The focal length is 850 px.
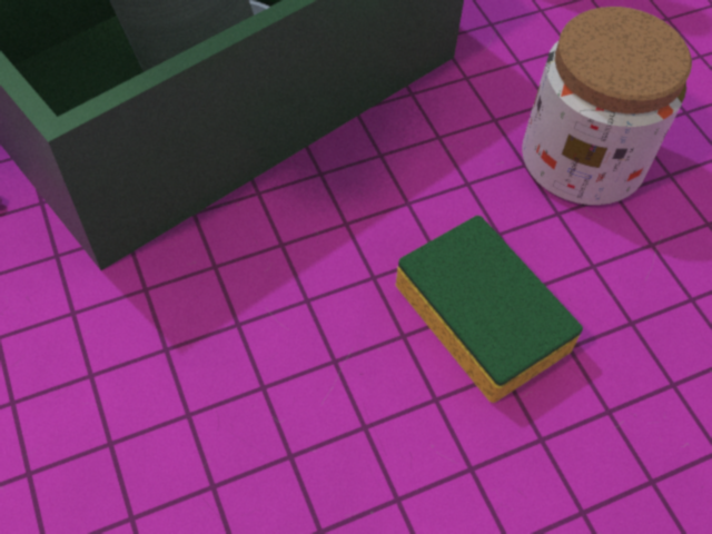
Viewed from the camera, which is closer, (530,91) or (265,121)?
(265,121)

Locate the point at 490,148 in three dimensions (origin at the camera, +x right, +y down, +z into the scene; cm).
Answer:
(9.2, -8.2, 58.8)

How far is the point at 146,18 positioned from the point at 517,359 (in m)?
0.300

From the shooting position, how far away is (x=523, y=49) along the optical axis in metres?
0.642

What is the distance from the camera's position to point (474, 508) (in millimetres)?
453

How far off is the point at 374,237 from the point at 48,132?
209 mm

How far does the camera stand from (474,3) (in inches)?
26.29

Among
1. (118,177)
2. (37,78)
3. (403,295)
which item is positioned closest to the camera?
(118,177)

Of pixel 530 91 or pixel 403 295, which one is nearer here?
pixel 403 295

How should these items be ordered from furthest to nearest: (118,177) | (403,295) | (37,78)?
(37,78)
(403,295)
(118,177)

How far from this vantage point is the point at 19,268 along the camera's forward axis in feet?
1.718

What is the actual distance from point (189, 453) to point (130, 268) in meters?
0.128

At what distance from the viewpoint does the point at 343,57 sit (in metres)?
0.541

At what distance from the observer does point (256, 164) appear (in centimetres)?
55.8

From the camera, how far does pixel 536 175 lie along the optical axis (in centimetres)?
56.3

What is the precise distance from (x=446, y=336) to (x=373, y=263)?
7.3cm

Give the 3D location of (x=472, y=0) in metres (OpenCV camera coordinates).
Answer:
(0.091, -0.209, 0.670)

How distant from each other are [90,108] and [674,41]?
13.20 inches

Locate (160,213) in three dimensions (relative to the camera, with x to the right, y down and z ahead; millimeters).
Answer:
(-120, -33, 525)

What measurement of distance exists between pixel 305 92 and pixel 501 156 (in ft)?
0.469

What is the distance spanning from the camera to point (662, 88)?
0.484m

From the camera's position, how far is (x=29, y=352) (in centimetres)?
49.4
